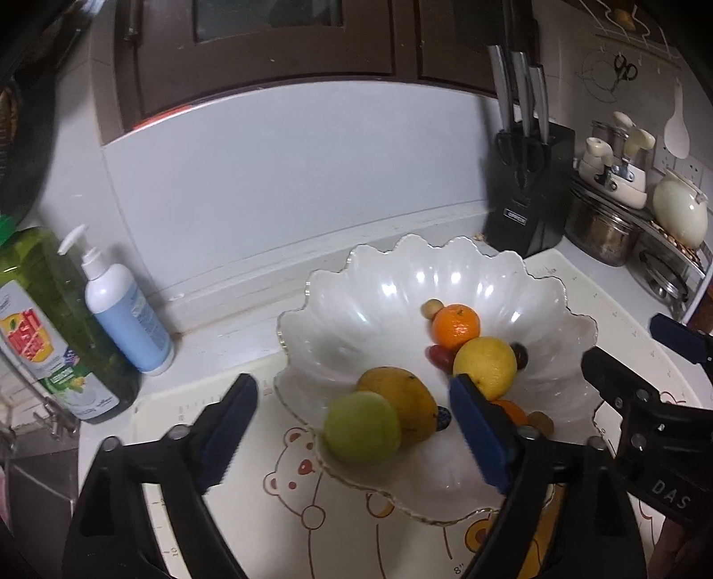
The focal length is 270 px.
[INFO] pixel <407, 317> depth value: 291 mm
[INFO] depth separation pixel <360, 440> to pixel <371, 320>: 140 mm
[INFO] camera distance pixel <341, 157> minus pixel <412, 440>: 112 mm
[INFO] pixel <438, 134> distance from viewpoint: 311 mm
